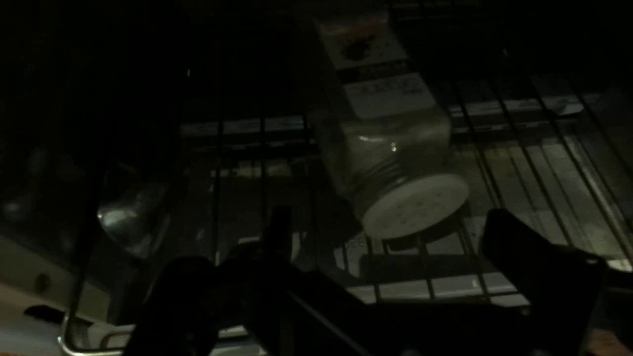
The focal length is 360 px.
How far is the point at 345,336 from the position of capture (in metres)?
0.07

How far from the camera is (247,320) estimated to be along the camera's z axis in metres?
0.12

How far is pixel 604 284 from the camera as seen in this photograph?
10.7 centimetres

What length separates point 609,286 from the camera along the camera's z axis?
0.11 meters

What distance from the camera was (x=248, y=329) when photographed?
0.11m

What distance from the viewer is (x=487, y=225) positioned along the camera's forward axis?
0.16 m

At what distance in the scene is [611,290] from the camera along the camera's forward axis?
110mm
